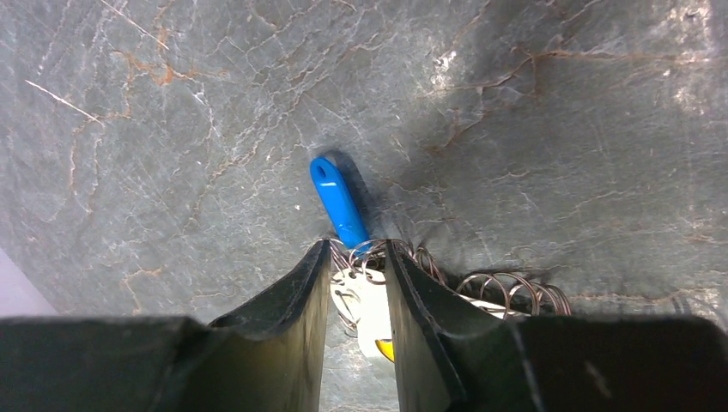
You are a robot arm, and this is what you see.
(1) How far off is point (500, 210) from whoever took this picture?
A) 13 centimeters
B) 7 centimeters
Solution: A
(2) Report the depth value at point (400, 319).
A) 5 centimeters
B) 10 centimeters
Solution: B
(3) Is point (636, 245) less than 30 centimeters away from where the picture was taken?
A) No
B) Yes
Solution: B
(4) Okay, point (603, 284) versus point (98, 79): which one's closer to the camera?
A) point (98, 79)
B) point (603, 284)
Solution: B
(5) Check whether point (503, 258) lies at a greater depth than point (283, 310).
A) No
B) Yes
Solution: B
(6) Let me check the distance from point (503, 258) to point (98, 79).
A) 42 centimeters
B) 78 centimeters
C) 23 centimeters
Solution: C
(7) How much is the distance from point (603, 284) to point (636, 245)?
A) 3 centimeters
B) 2 centimeters
Solution: B
